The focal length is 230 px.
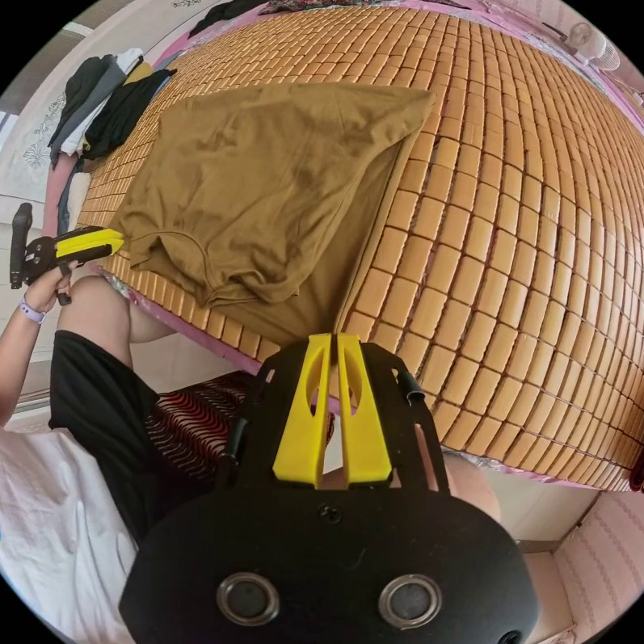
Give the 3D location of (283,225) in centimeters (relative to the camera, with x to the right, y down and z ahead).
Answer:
(-4.1, -9.9, 22.2)

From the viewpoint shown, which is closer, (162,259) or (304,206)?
(304,206)

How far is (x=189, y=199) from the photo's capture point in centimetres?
26.3

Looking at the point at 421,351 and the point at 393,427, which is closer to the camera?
the point at 393,427

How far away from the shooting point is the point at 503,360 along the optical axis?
168 millimetres

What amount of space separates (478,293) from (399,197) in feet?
0.388

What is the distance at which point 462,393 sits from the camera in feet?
0.587

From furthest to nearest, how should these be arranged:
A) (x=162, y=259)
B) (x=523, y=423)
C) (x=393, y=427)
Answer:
(x=162, y=259) > (x=523, y=423) > (x=393, y=427)

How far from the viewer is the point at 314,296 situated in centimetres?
21.4

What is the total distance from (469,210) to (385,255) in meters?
0.098

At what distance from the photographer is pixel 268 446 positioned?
2.48 inches

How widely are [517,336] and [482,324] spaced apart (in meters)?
0.041

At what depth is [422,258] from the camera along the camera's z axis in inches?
7.48

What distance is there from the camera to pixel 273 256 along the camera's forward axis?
0.726 ft

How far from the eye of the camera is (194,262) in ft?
0.835

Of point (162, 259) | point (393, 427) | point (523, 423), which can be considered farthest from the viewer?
point (162, 259)

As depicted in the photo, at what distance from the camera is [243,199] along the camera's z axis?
0.773ft

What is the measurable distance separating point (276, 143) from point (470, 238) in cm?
24.7

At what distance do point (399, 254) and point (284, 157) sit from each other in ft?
0.579

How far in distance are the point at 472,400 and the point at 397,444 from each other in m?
0.167

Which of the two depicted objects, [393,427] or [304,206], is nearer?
[393,427]

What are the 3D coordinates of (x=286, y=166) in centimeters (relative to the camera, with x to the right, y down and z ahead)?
(-4.2, -17.8, 22.5)

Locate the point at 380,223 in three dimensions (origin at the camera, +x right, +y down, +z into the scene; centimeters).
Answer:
(5.4, -9.4, 19.9)
